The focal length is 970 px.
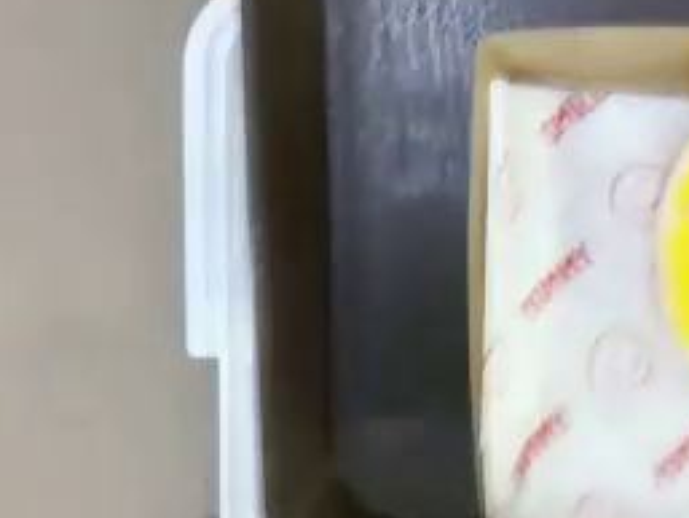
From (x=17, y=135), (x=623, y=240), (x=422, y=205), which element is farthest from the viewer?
(x=17, y=135)

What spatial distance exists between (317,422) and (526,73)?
0.108 meters

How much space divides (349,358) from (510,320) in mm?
56

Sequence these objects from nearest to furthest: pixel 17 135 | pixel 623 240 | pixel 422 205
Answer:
pixel 623 240 → pixel 422 205 → pixel 17 135

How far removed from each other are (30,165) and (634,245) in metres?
0.334

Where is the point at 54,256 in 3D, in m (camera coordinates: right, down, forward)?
(-0.145, -0.003, 0.474)

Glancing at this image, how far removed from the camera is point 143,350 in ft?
1.571

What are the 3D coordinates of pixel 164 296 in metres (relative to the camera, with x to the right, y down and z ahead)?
(-0.088, 0.018, 0.473)

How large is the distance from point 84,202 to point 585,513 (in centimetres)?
31.6

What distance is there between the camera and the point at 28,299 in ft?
1.570

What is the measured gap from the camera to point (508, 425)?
0.230m

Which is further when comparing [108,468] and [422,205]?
[108,468]

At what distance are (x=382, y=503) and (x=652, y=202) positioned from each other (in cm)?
11.4

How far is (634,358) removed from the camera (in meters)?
0.226

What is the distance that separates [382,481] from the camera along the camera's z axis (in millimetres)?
270

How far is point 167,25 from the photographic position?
1.481ft

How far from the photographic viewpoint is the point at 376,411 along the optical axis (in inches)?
10.57

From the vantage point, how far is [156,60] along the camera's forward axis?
1.491 ft

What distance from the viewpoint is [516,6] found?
0.253 metres

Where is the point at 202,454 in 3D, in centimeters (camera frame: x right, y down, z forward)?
(-7.2, 10.0, 48.6)

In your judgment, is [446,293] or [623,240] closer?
[623,240]

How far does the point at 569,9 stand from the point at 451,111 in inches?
1.68
